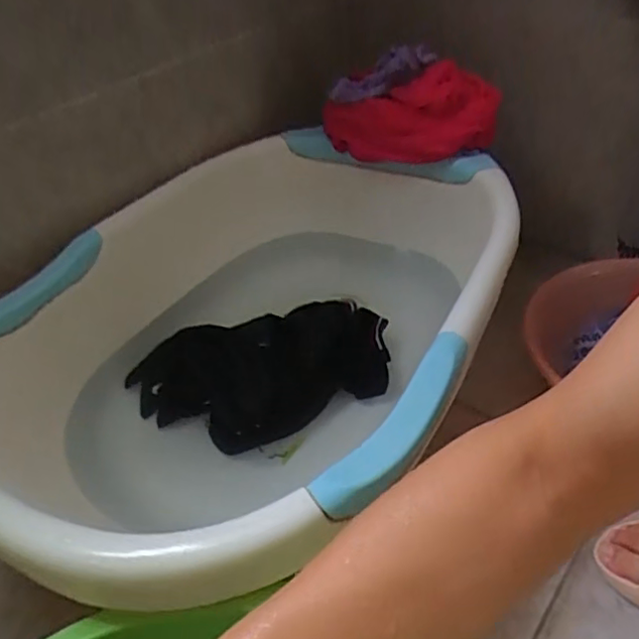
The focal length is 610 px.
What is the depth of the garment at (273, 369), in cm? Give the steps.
Edge pixels: (139, 405), (390, 355)
Physical size ≈ 31.0 cm
Size in the image = √((390 - 139)² + (405 - 355)²) = 256 px
Depth = focal length · physical size / size in the image = 610 · 31.0 / 256 = 73.9 cm
